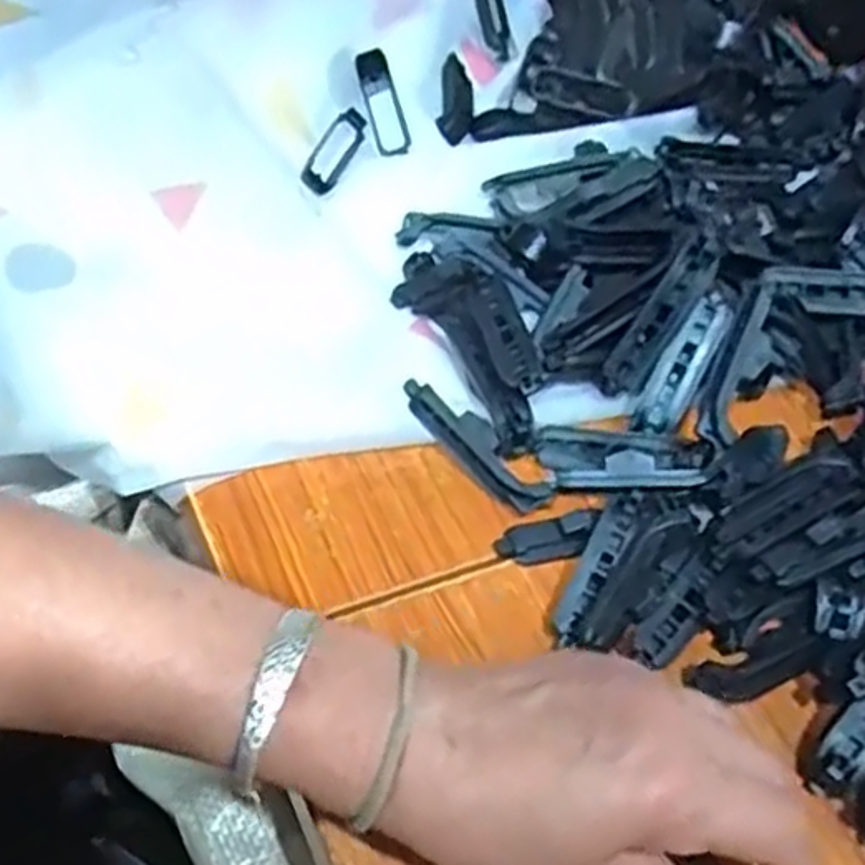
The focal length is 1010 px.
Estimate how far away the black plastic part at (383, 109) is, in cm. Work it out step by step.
Edge pixels: (368, 50), (398, 155)
True size ~ 5.6 cm
Size in pixels = sqrt((398 - 368)**2 + (155 - 50)**2) = 109 px
Distance = focal length * true size / size in pixels = 1010 * 5.6 / 109 = 51.9 cm
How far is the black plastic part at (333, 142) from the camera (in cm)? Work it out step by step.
Edge pixels: (358, 111), (310, 190)
True size ~ 4.6 cm
Size in pixels = sqrt((358 - 310)**2 + (190 - 111)**2) = 92 px
Distance = focal length * true size / size in pixels = 1010 * 4.6 / 92 = 50.5 cm
